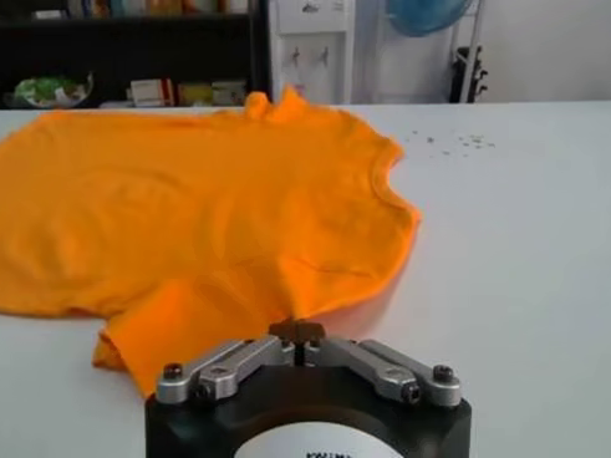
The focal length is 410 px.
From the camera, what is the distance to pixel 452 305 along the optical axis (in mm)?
294

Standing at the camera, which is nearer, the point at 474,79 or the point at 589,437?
the point at 589,437

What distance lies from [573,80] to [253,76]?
54.52 inches

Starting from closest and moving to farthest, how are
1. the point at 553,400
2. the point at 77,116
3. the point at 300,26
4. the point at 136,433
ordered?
the point at 136,433
the point at 553,400
the point at 77,116
the point at 300,26

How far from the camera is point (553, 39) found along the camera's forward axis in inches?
70.22

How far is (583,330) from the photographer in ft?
0.906

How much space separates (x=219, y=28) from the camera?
173.2cm

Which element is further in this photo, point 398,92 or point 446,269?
point 398,92

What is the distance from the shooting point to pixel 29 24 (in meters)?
1.563

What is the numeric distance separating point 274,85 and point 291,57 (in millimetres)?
114

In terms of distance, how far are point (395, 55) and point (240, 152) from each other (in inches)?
59.69

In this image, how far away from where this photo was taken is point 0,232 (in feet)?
1.185

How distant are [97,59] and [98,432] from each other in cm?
201.9

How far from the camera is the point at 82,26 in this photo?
168.3 centimetres

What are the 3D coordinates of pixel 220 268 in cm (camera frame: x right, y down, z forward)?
(-6.8, 3.1, 32.4)

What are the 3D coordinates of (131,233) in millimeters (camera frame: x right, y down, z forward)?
(-160, 4, 366)

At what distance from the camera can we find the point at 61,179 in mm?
456
